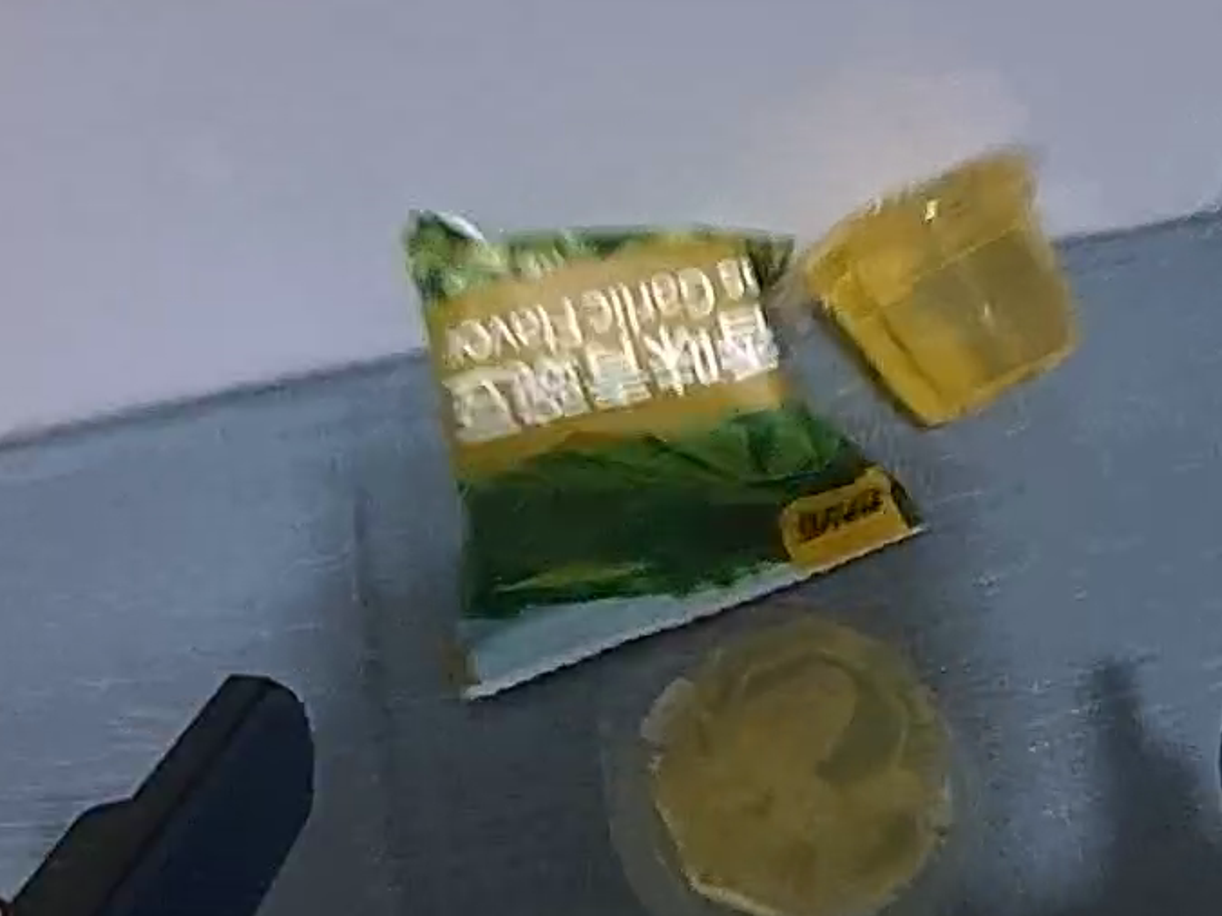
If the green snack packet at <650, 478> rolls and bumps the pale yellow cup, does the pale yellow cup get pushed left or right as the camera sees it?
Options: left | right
right
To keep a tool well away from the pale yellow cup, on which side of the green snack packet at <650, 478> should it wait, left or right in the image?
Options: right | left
left
